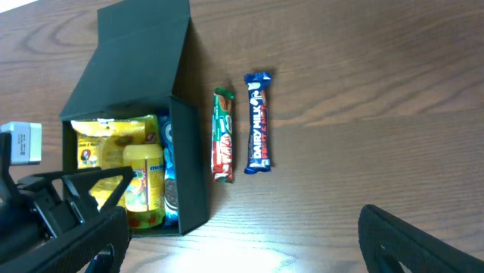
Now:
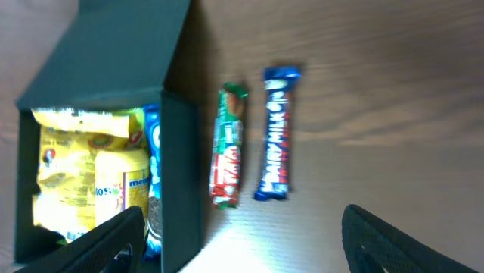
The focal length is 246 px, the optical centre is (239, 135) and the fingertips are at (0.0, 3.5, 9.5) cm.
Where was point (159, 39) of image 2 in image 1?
[165, 59]
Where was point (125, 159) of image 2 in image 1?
[146, 149]
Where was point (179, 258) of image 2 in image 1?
[191, 223]
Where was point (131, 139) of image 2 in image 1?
[148, 138]
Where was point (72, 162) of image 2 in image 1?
[104, 158]
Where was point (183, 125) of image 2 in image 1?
[187, 122]
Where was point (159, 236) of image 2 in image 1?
[175, 207]
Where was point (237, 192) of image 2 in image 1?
[232, 170]
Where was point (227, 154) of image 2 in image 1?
[222, 140]
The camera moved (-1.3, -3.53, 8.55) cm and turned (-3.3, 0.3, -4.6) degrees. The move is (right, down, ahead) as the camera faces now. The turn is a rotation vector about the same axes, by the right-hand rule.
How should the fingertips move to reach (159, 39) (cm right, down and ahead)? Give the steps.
Match in image 1: (165, 59)
Lens distortion: small
Without the rotation = (165, 59) rotated by (3.3, -0.3, 4.6) degrees = (169, 37)
Disparity in x = 169 - 159 = 10 px
Pixels from centre = 169 - 239 = -70 px
Depth = (focal length * move right - pixels from centre * move ahead) / disparity = (246 * (-1.3) - (-70) * 8.55) / 10 = (-319.8 - (-598.5)) / 10 = 278.7 / 10 = 27.9 cm
Right of the camera ≈ -9.2 cm
Down from the camera ≈ -10.8 cm
Offset = (right, down, depth) - fingertips = (-9.2, -10.8, 27.9) - (0.0, 3.5, 9.5) = (-9.2, -14.3, 18.4) cm
If I closed now, would that point be between the fingertips? no
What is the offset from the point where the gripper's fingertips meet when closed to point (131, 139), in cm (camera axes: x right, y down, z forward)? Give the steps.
Match in image 1: (148, 138)
Lens distortion: small
Without the rotation = (148, 138) rotated by (3.3, -0.3, 4.6) degrees = (147, 116)
Disparity in y = 116 - 139 = -23 px
Pixels from centre = 116 - 135 = -19 px
Depth = (focal length * move down - pixels from centre * move ahead) / disparity = (246 * (-3.53) - (-19) * 8.55) / (-23) = (-868.38 - (-162.45)) / (-23) = -705.93 / (-23) = 30.7 cm
Right of the camera = (x - centre x) * depth / focal length = (131 - 239) * 30.7 / 246 = -13.5 cm
Down from the camera = (y - centre y) * depth / focal length = (139 - 135) * 30.7 / 246 = 0.5 cm
Offset = (right, down, depth) - fingertips = (-13.5, 0.5, 30.7) - (0.0, 3.5, 9.5) = (-13.5, -3.0, 21.2) cm
If I closed now, would that point be between the fingertips? no
